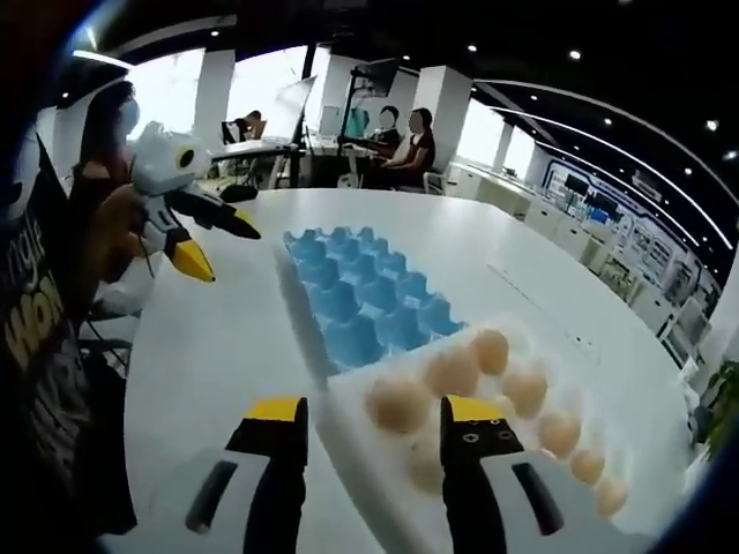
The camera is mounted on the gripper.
Q1. Give me the depth of the surface at (554, 284). No need to be exact. Reply in plain English.
A1. The picture puts the surface at (554, 284) at a depth of 450 mm.

Q2. Which has the lower depth value, the surface at (432, 360) or the surface at (265, 329)? Reply in plain English.
A2. Of the surface at (432, 360) and the surface at (265, 329), the lower depth value goes to the surface at (432, 360).

Q3. Need depth of the surface at (386, 423) from the camera. No need to be exact. Reply in plain English.
A3. The depth of the surface at (386, 423) is 139 mm.

Q4. I'd like to know the distance between the surface at (219, 181) and the surface at (432, 360). No need to be exact. Reply in plain English.
A4. distance from the surface at (219, 181) to the surface at (432, 360) is roughly 4165 mm

Q5. Tell me the distance from the camera to the surface at (348, 165). No need to be exact. Reply in plain English.
A5. The z-distance from the camera to the surface at (348, 165) is 2046 mm.

Q6. how far away is the surface at (219, 181) from the camera in this shot
No need to be exact. Reply in plain English.
A6. From the lens, the surface at (219, 181) is about 3058 mm away.

